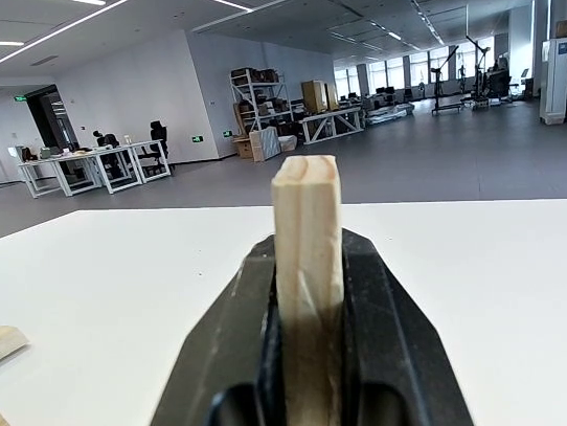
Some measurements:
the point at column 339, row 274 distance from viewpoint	6.3cm
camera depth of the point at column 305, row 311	6.3cm
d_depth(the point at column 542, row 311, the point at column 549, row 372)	4.2cm
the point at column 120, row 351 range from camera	27.2cm
